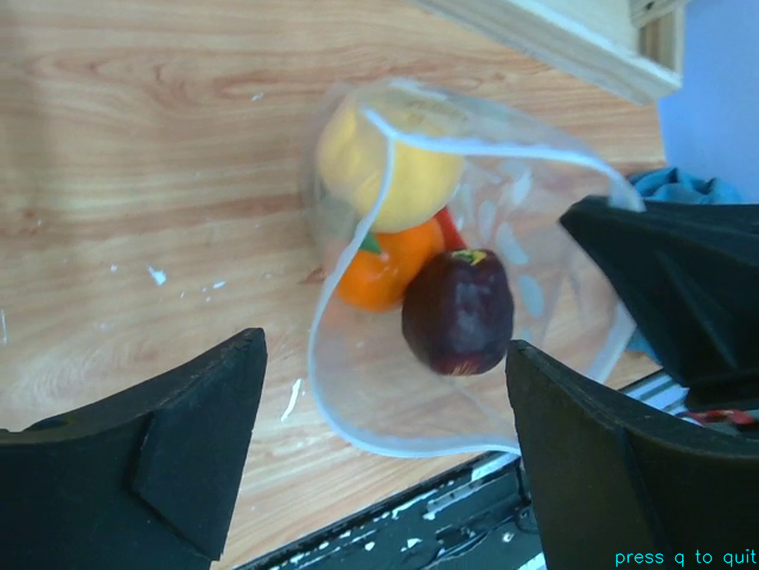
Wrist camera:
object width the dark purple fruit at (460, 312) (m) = 0.072
